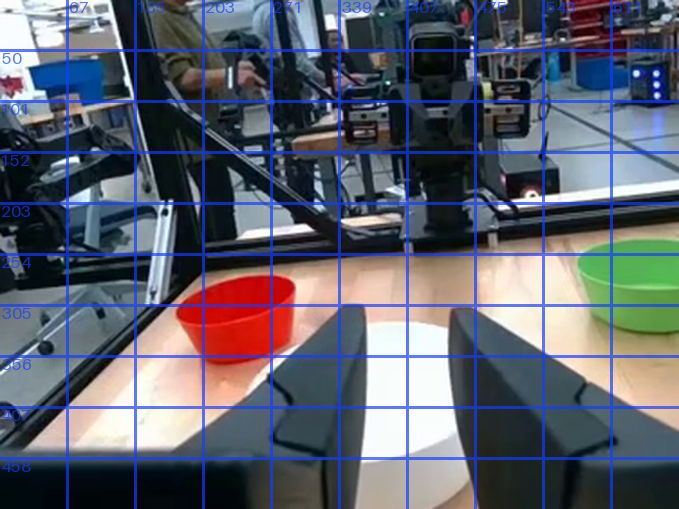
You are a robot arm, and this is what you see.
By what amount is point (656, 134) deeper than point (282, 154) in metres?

2.23 meters.

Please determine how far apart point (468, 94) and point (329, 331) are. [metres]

0.50 meters.

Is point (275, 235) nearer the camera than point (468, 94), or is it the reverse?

Point (468, 94).

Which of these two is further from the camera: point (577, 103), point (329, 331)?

Point (577, 103).

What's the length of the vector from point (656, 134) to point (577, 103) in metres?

1.21 meters.

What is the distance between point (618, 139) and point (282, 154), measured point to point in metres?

3.28 meters.

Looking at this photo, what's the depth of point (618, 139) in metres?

4.37 meters.

